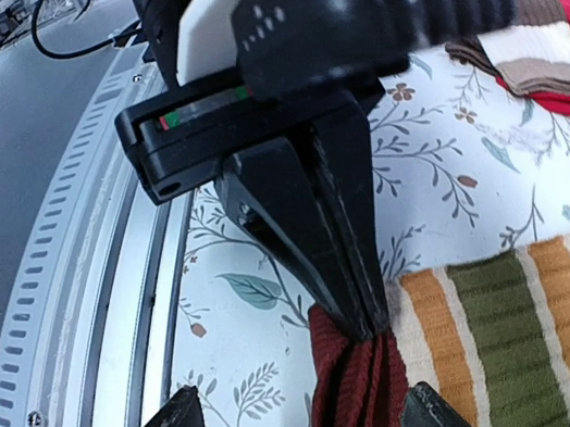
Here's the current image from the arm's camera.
Say the depth of the spot at (481, 92). (in mm) Return JSON. Answer: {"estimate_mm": 217}
How far off is the spot at (90, 126) from the spot at (558, 151) (mm)? Return JSON. Answer: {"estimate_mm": 345}
How far back from the lens is the spot at (122, 385) (mm)? Return JSON. Answer: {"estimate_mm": 155}
The spot at (481, 92) to the spot at (122, 385), how far (mm)? Return JSON. Answer: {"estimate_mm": 274}
Check if the spot at (90, 126) is closer to camera than the spot at (510, 48). Return JSON. Answer: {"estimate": false}
How far does the spot at (295, 216) lie from the point of view of this shot (mm)? Return JSON. Answer: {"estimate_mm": 111}
The spot at (292, 410) or the spot at (558, 151), which one's closer? Return JSON. Answer: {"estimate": "spot at (292, 410)"}
how far apart the spot at (295, 216) and the spot at (292, 410)
(in mm) Return JSON. Answer: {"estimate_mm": 83}
